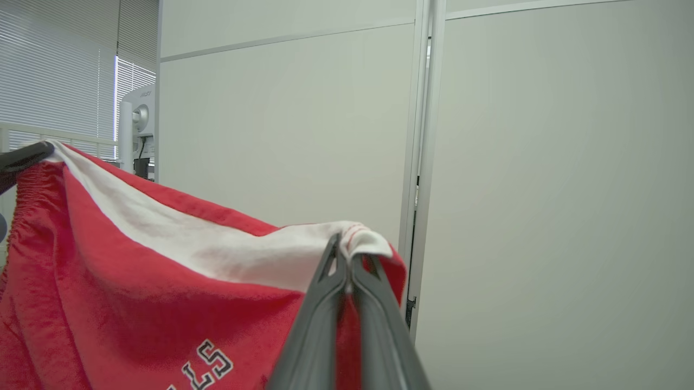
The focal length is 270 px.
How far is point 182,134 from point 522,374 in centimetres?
133.4

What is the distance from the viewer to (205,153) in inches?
38.87

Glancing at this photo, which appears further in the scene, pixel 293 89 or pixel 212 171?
pixel 212 171

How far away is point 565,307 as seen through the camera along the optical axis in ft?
1.958

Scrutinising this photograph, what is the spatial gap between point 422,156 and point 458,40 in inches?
12.01

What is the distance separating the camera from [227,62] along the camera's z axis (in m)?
0.946

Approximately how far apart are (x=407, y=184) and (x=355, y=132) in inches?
8.50

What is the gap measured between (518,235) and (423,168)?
0.283m

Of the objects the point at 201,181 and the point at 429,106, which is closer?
the point at 429,106

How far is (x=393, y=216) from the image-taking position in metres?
0.743

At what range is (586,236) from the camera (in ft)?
1.906

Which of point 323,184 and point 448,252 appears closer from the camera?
point 448,252

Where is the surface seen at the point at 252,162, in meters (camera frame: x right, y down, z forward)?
(-0.325, -0.184, 0.916)

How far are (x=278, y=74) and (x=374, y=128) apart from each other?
1.284ft

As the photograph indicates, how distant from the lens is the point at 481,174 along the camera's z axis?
2.181 ft

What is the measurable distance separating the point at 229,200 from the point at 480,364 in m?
0.908

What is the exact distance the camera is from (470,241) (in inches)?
26.70

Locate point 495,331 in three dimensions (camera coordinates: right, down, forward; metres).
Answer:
(0.369, 0.288, 0.657)

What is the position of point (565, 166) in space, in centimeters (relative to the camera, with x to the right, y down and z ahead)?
(49.5, -11.4, 59.3)

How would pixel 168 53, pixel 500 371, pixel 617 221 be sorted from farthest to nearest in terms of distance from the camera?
1. pixel 168 53
2. pixel 500 371
3. pixel 617 221

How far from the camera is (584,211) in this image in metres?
0.582

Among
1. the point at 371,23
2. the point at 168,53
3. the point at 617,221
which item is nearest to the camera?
the point at 617,221

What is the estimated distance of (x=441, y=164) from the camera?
2.307 feet
